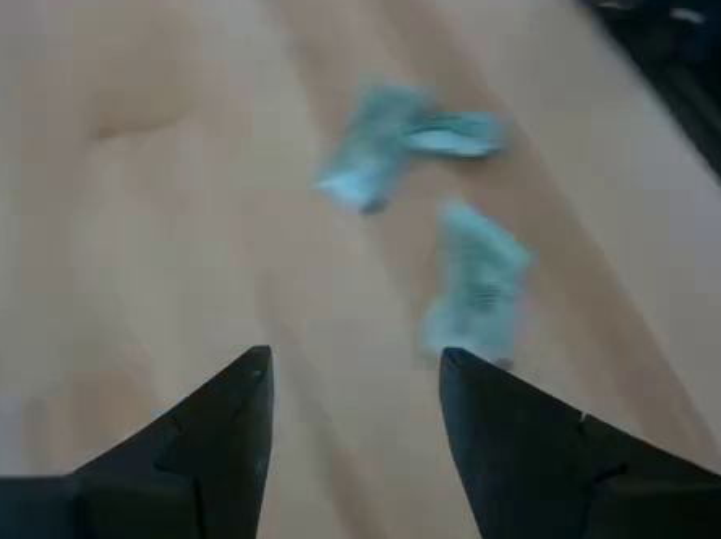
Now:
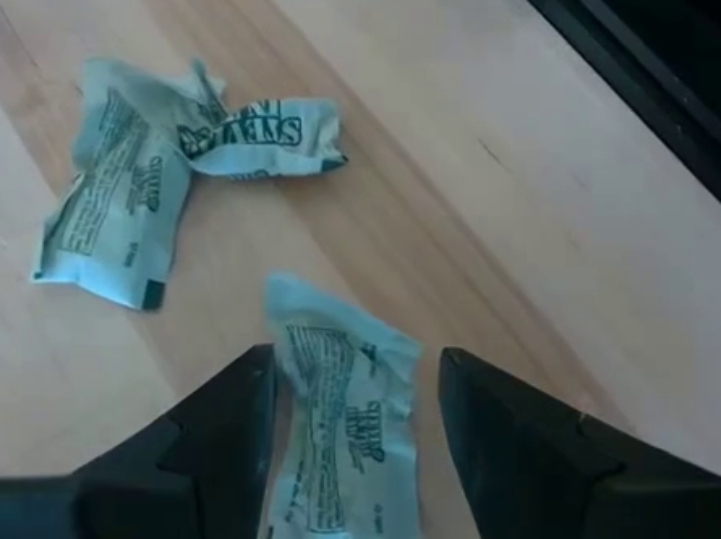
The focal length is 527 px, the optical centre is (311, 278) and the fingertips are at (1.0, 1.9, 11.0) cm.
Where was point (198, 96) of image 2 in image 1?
[419, 102]
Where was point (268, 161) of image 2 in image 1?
[452, 144]
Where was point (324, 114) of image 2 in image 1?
[493, 123]
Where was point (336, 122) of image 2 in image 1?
[499, 129]
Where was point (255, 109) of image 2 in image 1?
[450, 114]
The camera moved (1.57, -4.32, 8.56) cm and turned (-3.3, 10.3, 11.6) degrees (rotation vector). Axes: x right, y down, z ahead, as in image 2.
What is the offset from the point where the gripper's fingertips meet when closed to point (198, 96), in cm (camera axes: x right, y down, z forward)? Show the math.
Match in image 1: (419, 102)
Lens distortion: small
Without the rotation = (419, 102) rotated by (3.3, -10.3, -11.6) degrees = (284, 62)
Shift in x = 284 - 198 = 86 px
Pixels from centre = 284 - 311 = -27 px
Depth = (focal length * move right - pixels from centre * move ahead) / shift = (527 * 1.57 - (-27) * 8.56) / 86 = (827.39 - (-231.12)) / 86 = 1058.51 / 86 = 12.3 cm
Right of the camera = (x - centre x) * depth / focal length = (198 - 311) * 12.3 / 527 = -2.6 cm
Down from the camera = (y - centre y) * depth / focal length = (96 - 278) * 12.3 / 527 = -4.2 cm
From the fingertips = (right, down, depth) - fingertips = (-2.6, -4.2, 12.3) - (1.0, 1.9, 11.0) = (-3.6, -6.1, 1.3) cm
Is that point where the fingertips would close? no
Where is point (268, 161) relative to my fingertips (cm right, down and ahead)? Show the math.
Match in image 1: (452, 144)
Lens distortion: small
Without the rotation = (452, 144) rotated by (3.3, -10.3, -11.6) degrees = (324, 99)
Shift in y = 99 - 161 = -62 px
Pixels from centre = 99 - 278 = -179 px
Depth = (focal length * move down - pixels from centre * move ahead) / shift = (527 * (-4.32) - (-179) * 8.56) / (-62) = (-2276.64 - (-1532.24)) / (-62) = -744.4 / (-62) = 12.0 cm
Right of the camera = (x - centre x) * depth / focal length = (268 - 311) * 12.0 / 527 = -1.0 cm
Down from the camera = (y - centre y) * depth / focal length = (161 - 278) * 12.0 / 527 = -2.7 cm
From the fingertips = (right, down, depth) - fingertips = (-1.0, -2.7, 12.0) - (1.0, 1.9, 11.0) = (-2.0, -4.6, 1.0) cm
Is that point where the fingertips would close? no
